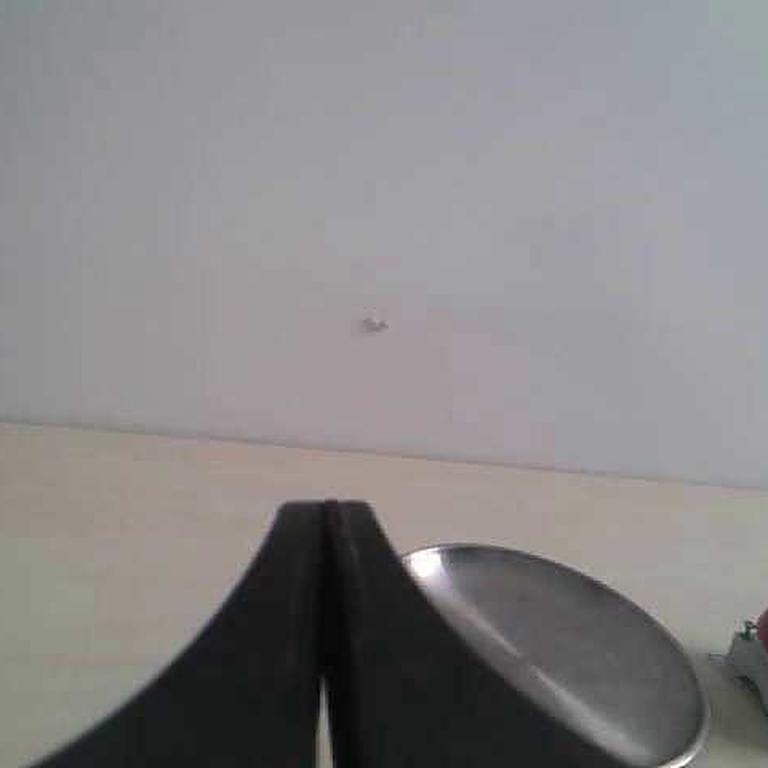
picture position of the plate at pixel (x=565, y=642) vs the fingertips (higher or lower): lower
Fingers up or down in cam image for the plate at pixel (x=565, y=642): down
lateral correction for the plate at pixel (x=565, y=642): right
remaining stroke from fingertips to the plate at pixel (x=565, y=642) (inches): 12.1
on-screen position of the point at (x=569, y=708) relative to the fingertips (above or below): below
